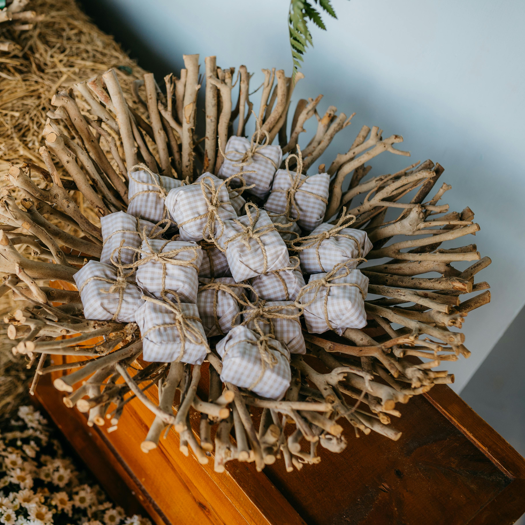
the gingham wrapped packet near (331,247) length ... 7.0 centimetres
camera range to the gingham wrapped packet near (331,247) ... 51.8 centimetres
